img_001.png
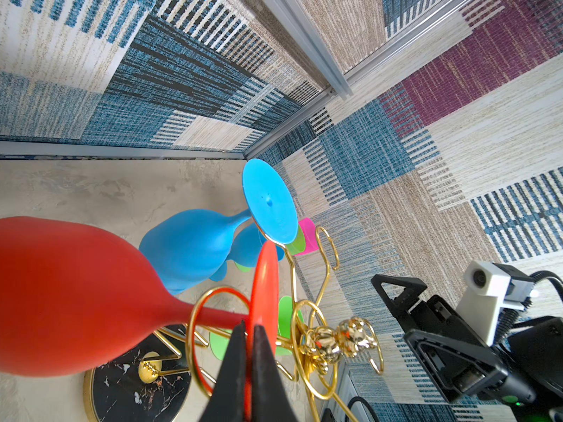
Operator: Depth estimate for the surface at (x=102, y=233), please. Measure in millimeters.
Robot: 126 millimetres.
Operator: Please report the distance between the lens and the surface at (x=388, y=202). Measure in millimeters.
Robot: 741 millimetres.
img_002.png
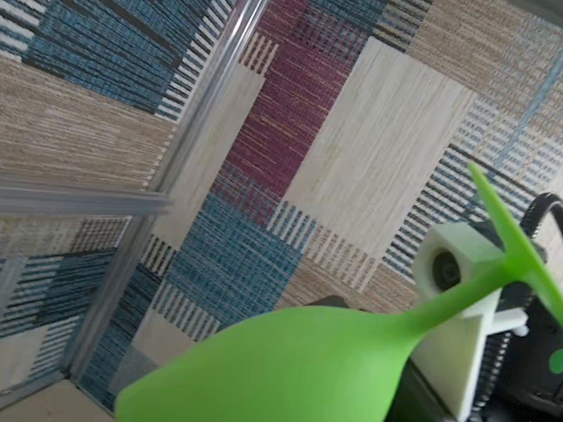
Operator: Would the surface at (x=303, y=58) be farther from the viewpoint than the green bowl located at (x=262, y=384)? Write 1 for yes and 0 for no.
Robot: 1
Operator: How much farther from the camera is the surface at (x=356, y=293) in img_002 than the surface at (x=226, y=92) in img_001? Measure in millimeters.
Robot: 227 millimetres.
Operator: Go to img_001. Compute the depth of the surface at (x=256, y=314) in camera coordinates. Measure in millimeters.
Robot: 88 millimetres.
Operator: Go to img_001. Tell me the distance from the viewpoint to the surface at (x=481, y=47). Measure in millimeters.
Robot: 608 millimetres.
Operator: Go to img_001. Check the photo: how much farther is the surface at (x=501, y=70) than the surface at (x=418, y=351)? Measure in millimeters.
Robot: 310 millimetres.
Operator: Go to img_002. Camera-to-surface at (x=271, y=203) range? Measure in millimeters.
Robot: 770 millimetres.
